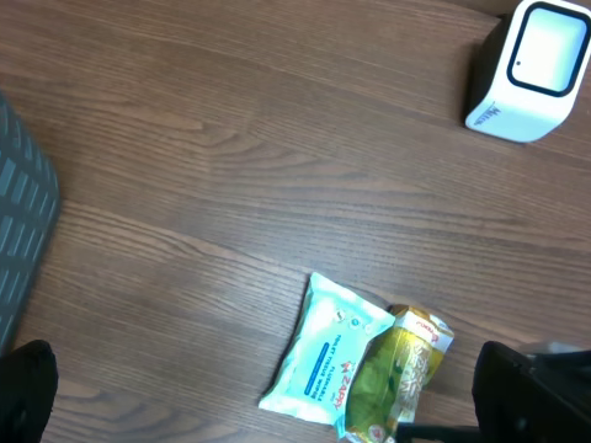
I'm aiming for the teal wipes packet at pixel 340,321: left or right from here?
Right.
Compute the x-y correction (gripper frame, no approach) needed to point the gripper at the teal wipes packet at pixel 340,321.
7.5 centimeters to the right / 17.4 centimeters down.
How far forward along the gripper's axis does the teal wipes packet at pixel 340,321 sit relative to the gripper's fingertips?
22.4 centimeters.
